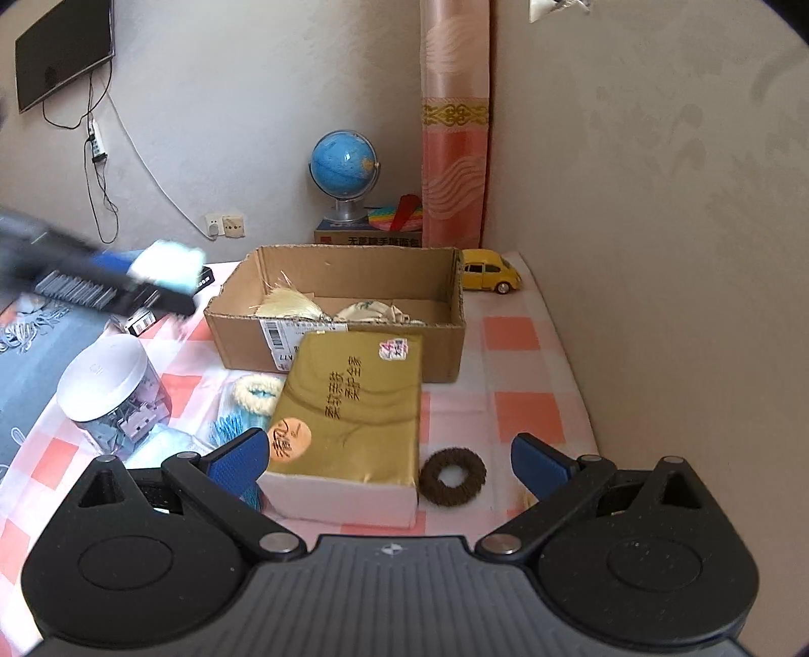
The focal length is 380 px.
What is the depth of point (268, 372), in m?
0.34
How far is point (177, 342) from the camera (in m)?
0.39
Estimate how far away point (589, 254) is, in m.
0.30
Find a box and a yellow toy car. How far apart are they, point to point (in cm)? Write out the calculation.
Box: at (414, 279), depth: about 40.4 cm
Yellow toy car: at (487, 270), depth: about 43.0 cm
Offset in the image plane: about 9.0 cm
Depth offset = 43.0 - 40.4 = 2.6 cm
Total distance = sqrt(offset in the image plane^2 + depth offset^2) = sqrt(9.0^2 + 2.6^2) = 9.4 cm
